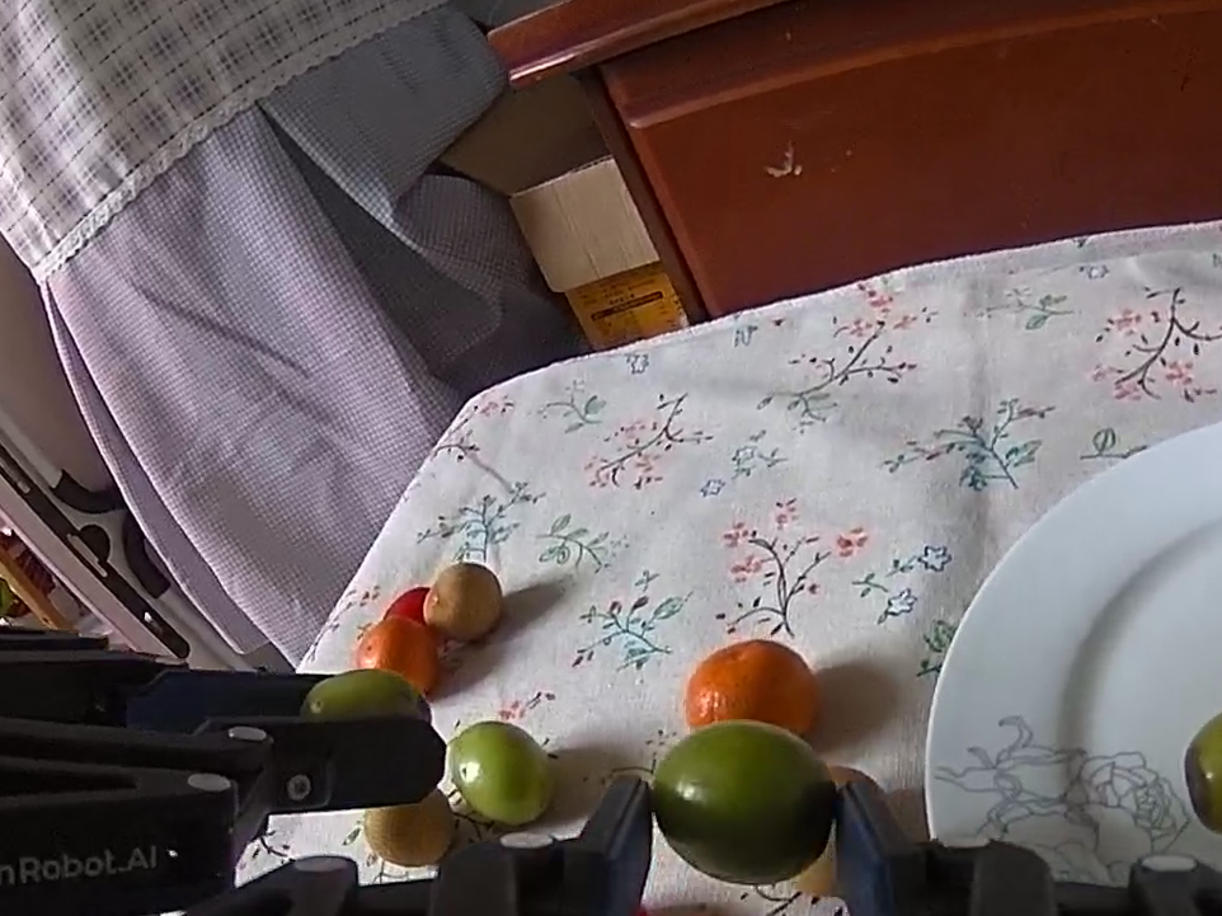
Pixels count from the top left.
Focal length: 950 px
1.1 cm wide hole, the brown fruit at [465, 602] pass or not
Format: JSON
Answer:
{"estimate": false}
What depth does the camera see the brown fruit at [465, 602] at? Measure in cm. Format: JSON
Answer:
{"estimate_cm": 31.8}
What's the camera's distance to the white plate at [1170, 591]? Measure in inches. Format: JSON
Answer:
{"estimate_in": 8.9}
